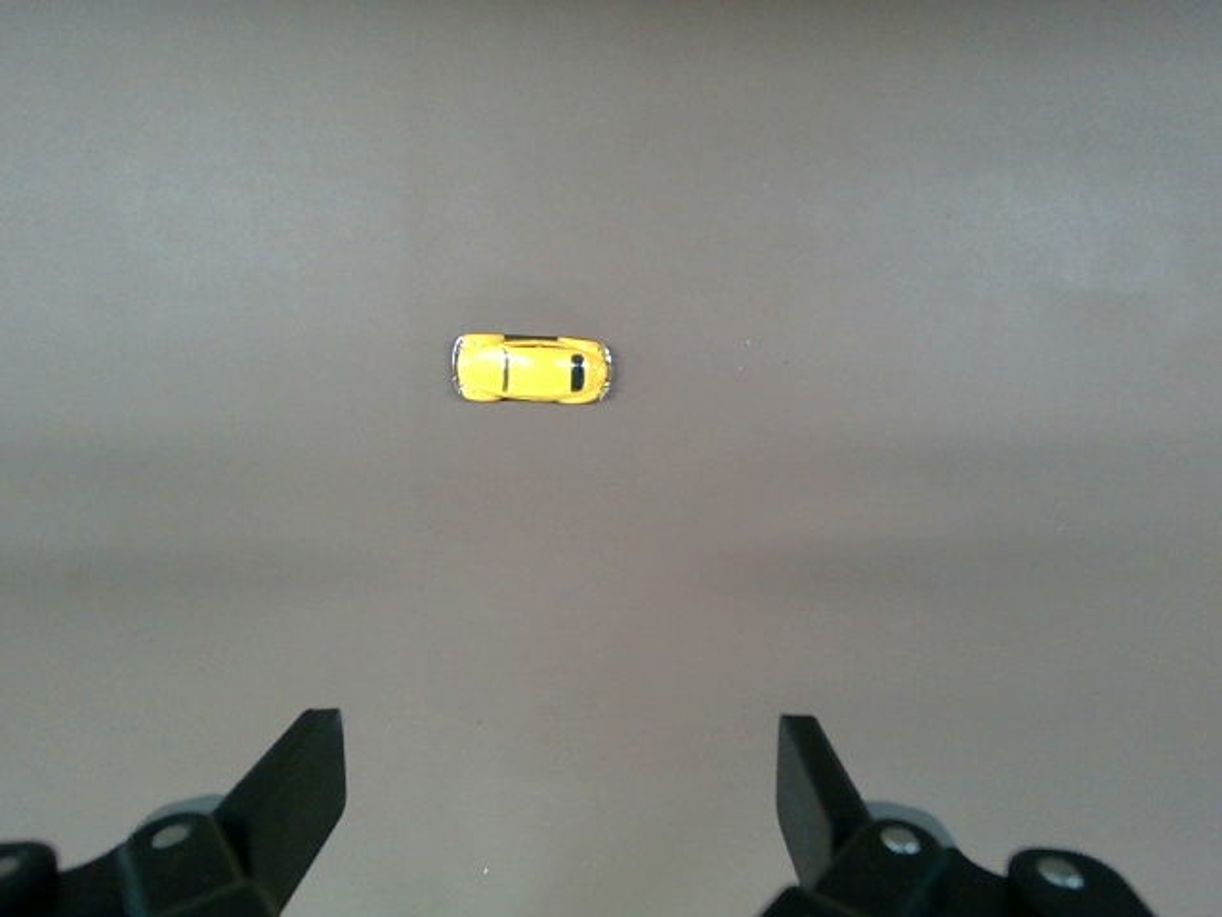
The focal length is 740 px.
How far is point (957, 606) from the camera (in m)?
0.584
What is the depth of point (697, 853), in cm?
63.1
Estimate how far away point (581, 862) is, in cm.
63.1
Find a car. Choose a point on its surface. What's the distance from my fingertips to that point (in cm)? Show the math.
Where the fingertips would meet: pixel (567, 730), depth ≈ 16.4 cm
Car: pixel (499, 367), depth ≈ 50.7 cm
Ahead = object depth − fingertip depth = 50.7 − 16.4 = 34.3 cm
Right of the fingertips ≈ -6.9 cm
Down from the fingertips ≈ -12.4 cm
Distance = √(ahead² + right² + down²) = √(34.3² + (-6.9)² + (-12.4)²) = 37.1 cm
